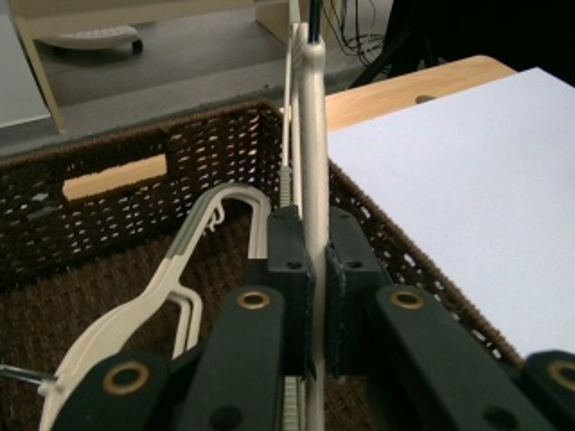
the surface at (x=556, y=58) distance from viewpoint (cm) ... 112.0
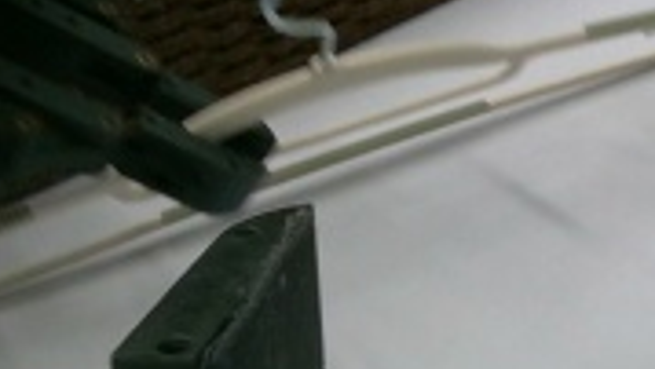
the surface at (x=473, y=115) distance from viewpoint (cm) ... 37.1
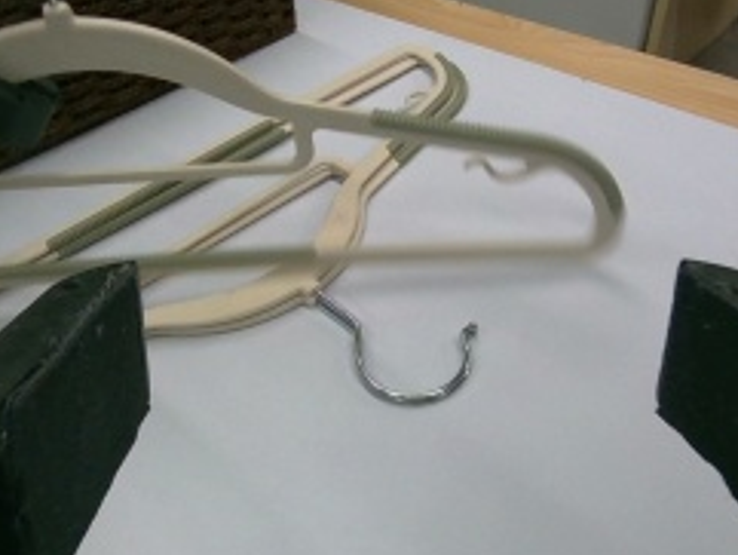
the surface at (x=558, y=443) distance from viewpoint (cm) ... 24.8
